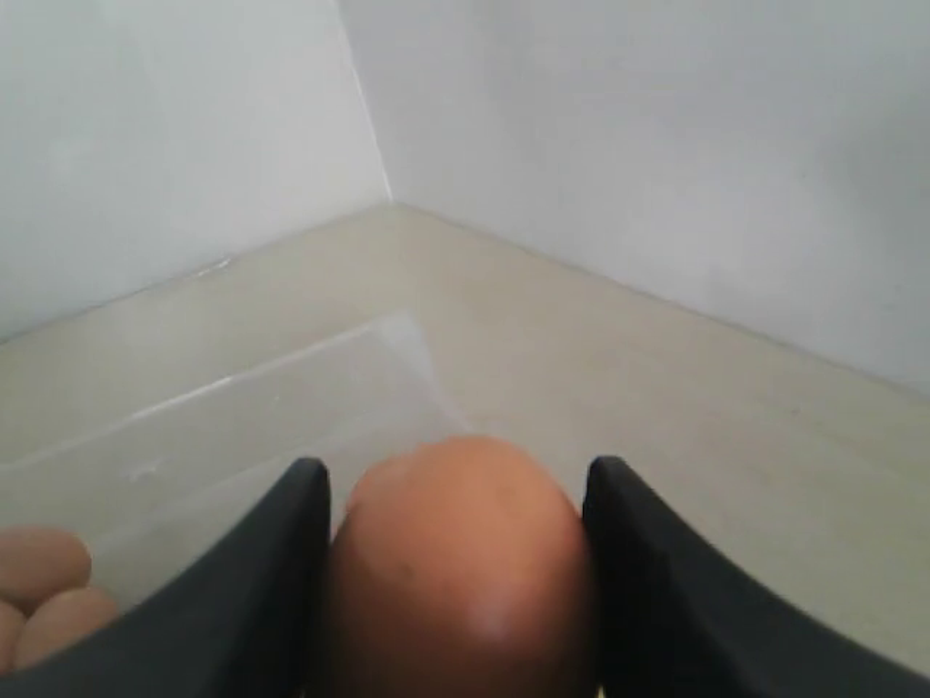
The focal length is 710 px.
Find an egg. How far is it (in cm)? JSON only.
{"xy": [459, 585], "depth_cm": 8.6}
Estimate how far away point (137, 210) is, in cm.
81.1
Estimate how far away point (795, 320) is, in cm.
42.7
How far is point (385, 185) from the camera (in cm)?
95.2
